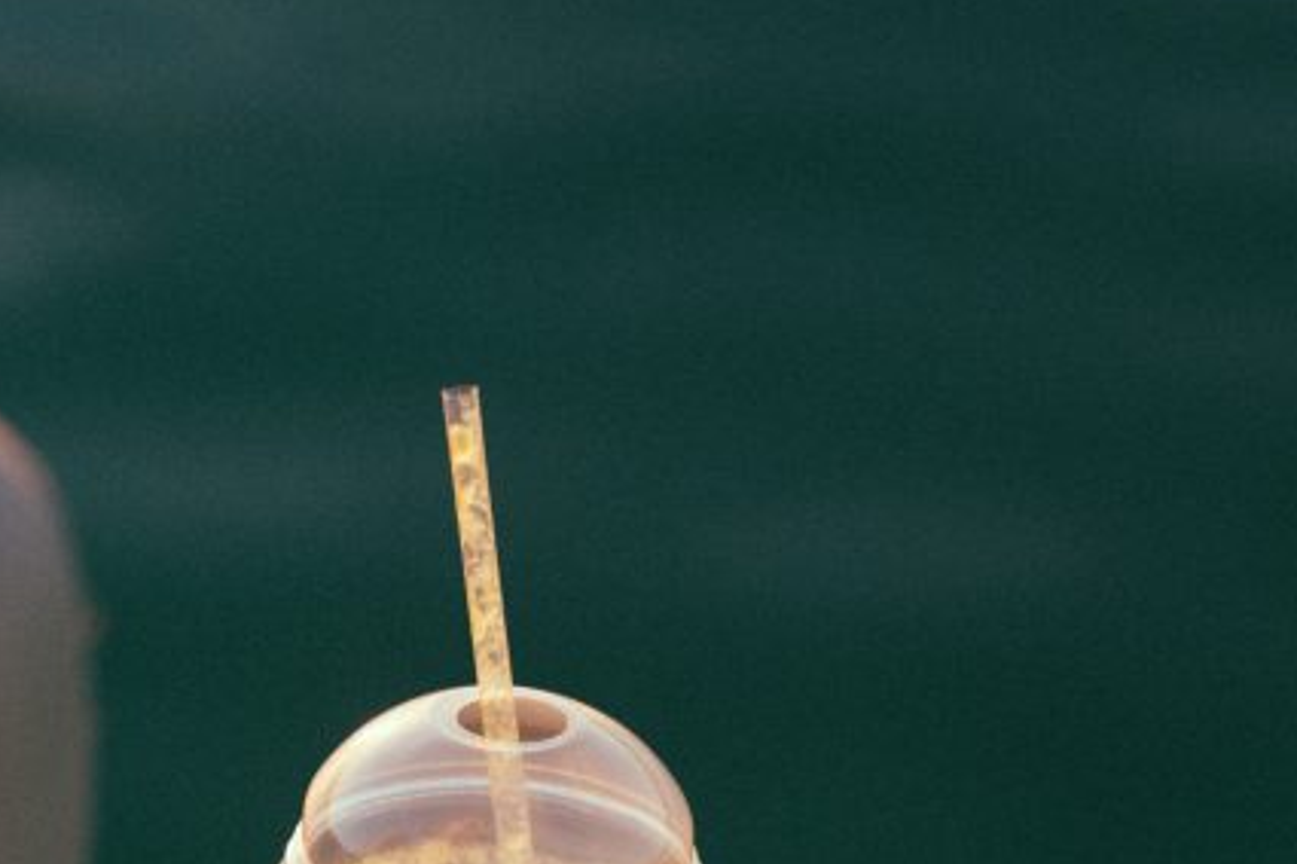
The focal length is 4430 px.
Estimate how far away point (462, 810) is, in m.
1.031
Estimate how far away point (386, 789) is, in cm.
103.8
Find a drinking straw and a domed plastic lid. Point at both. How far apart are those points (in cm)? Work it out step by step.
Drinking straw: pixel (489, 654), depth ≈ 101.9 cm
Domed plastic lid: pixel (453, 859), depth ≈ 102.8 cm
Gap in the image plane ≈ 4.7 cm
Depth gap = 102.8 − 101.9 = 0.9 cm
Distance = √(gap in the image plane² + depth gap²) = √(4.7² + 0.9²) = 4.8 cm
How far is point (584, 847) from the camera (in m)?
1.034
